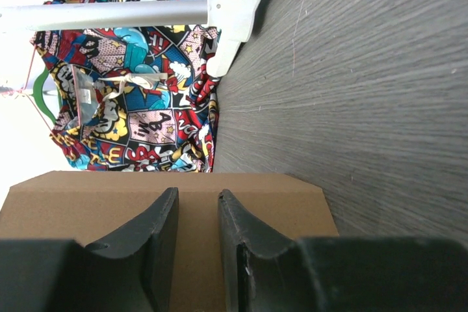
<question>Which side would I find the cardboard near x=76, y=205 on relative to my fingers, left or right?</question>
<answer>left</answer>
